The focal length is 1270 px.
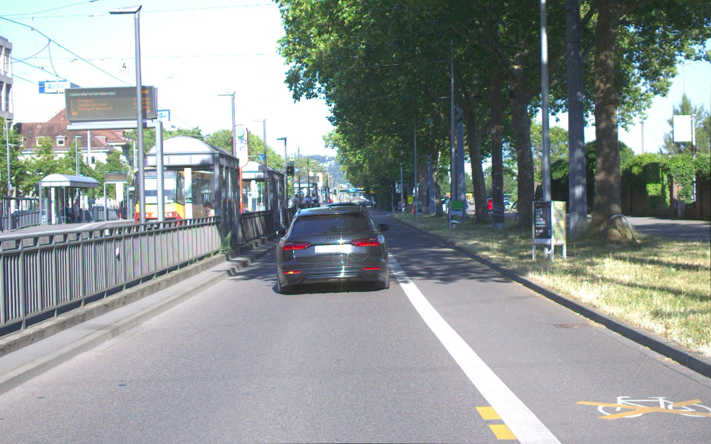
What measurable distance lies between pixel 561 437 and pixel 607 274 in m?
13.7

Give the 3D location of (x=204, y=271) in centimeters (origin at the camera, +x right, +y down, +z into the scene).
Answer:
(-301, 108, 2564)

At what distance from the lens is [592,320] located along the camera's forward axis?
15634 mm

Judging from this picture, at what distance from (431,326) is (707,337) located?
144 inches

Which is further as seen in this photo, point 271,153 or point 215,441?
point 271,153

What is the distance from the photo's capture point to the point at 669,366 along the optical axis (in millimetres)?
11596

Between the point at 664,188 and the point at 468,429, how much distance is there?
56908mm

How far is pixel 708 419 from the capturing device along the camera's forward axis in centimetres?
890

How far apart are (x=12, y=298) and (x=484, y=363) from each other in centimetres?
462

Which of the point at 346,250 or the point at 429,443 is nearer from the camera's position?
the point at 429,443

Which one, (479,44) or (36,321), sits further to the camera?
(479,44)

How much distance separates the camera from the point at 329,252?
19.9 meters

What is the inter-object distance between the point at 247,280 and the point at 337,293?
19.1ft

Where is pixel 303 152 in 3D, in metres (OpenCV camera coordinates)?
(-2.92, -3.78, 74.96)

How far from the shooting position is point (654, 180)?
65.2 meters

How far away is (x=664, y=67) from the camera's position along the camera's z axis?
5071 cm

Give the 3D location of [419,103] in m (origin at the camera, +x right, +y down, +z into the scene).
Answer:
(3.76, -6.40, 71.89)

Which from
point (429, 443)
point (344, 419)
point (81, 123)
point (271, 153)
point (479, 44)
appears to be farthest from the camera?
point (271, 153)

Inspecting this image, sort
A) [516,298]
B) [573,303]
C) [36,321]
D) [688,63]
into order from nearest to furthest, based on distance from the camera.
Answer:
[36,321] < [573,303] < [516,298] < [688,63]

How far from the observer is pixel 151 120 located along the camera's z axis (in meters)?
23.6

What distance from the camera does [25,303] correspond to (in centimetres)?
1286

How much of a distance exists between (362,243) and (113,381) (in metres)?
9.22

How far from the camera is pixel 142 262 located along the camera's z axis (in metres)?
19.5
